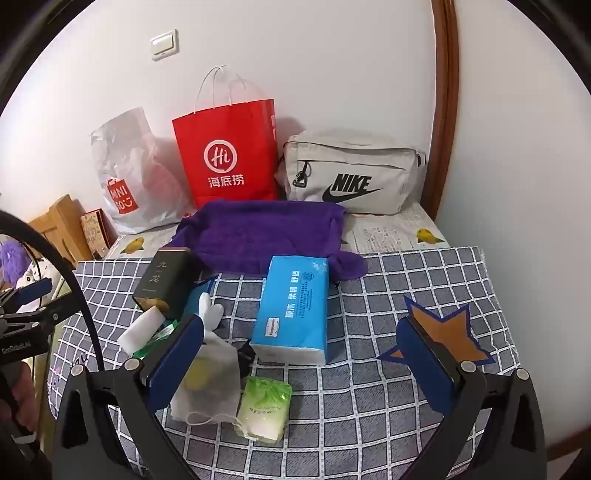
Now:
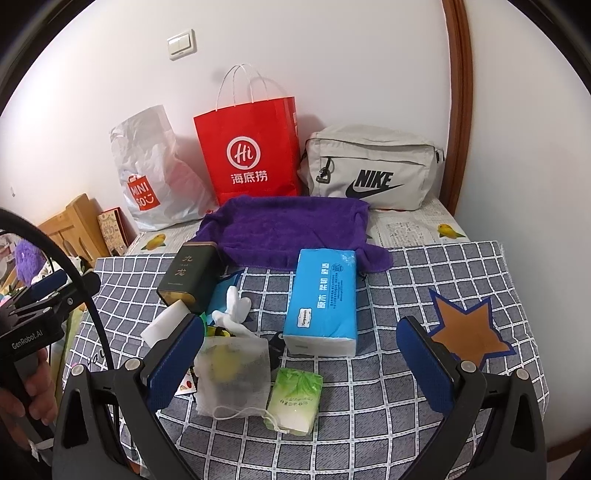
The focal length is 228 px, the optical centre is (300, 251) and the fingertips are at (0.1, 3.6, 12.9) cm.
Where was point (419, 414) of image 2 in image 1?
[391, 424]
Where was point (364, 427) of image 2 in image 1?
[333, 436]
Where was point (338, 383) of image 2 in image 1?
[308, 392]
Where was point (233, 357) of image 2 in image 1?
[204, 365]
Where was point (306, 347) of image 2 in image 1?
[275, 356]
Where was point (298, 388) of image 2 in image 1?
[267, 397]
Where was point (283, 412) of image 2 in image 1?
[252, 420]
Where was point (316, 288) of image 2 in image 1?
[285, 297]
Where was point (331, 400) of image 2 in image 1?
[301, 409]
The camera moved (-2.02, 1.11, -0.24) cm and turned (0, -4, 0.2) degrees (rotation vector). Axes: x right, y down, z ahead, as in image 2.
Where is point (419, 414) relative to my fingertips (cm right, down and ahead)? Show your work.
Same point in image 1: (391, 424)
Lens distortion: noticeable, but triangulation still works here
Without the rotation = (391, 424) rotated by (0, 4, -0.2) degrees = (411, 429)
Shift in y = 429 - 414 = 15 px
Pixels from centre = 429 - 251 = 178 px
Depth = (focal length * move down - pixels from centre * move ahead) / shift = (228 * 1.11 - 178 * (-0.24)) / 15 = (253.08 - (-42.72)) / 15 = 295.8 / 15 = 19.7 cm
Right of the camera ~ 14.7 cm
Down from the camera ~ 20.2 cm
Offset = (right, down, depth) - fingertips = (14.7, 20.2, 19.7) - (0.1, 3.6, 12.9) = (14.6, 16.6, 6.8) cm
Between the fingers? no
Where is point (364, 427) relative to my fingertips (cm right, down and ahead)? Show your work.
Same point in image 1: (333, 436)
Lens distortion: too large to triangulate
Depth ~ 19.2 cm
Right of the camera ~ 7.2 cm
Down from the camera ~ 19.9 cm
Offset = (right, down, depth) - fingertips = (7.2, 19.9, 19.2) - (0.1, 3.6, 12.9) = (7.1, 16.3, 6.3) cm
Between the fingers? no
